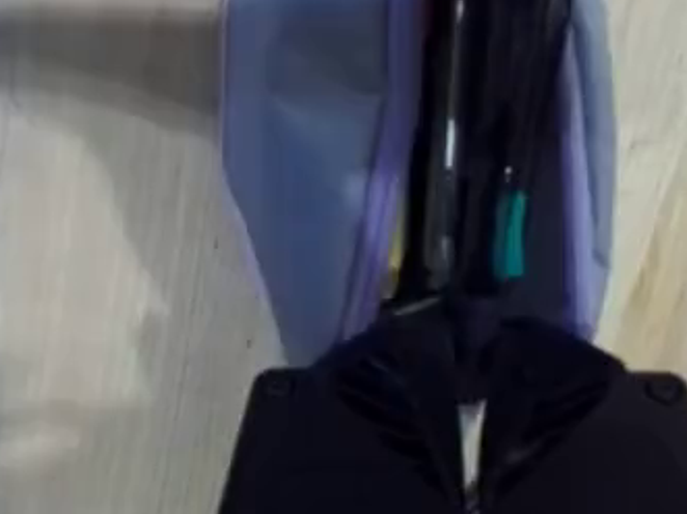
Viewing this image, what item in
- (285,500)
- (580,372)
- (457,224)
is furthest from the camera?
(457,224)

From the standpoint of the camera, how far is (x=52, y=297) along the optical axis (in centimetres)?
26.1

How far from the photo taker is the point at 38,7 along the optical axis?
234 mm

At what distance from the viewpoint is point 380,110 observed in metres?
0.190

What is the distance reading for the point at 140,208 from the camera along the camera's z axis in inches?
10.12

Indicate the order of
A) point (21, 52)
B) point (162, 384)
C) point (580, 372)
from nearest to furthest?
point (580, 372) < point (21, 52) < point (162, 384)

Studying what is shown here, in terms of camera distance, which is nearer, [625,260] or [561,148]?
[561,148]

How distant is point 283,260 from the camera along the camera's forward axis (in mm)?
209

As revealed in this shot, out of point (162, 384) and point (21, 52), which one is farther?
point (162, 384)

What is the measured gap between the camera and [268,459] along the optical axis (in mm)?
129

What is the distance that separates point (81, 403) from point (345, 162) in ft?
0.461

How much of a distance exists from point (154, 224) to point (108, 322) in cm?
3.7

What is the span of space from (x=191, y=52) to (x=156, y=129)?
2.6 cm

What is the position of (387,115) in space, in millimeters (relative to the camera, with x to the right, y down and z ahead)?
(11, -35, 189)

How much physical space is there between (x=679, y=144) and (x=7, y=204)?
0.236 m

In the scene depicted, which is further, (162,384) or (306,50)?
(162,384)

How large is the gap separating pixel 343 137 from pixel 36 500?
0.181m

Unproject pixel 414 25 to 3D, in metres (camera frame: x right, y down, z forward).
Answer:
(0.017, -0.056, 0.184)

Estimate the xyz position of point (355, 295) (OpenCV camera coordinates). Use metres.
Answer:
(0.004, 0.010, 0.198)

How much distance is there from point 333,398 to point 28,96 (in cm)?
15.2

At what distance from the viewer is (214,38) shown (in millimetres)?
244

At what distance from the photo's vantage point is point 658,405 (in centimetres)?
12.9

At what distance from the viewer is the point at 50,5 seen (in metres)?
0.234
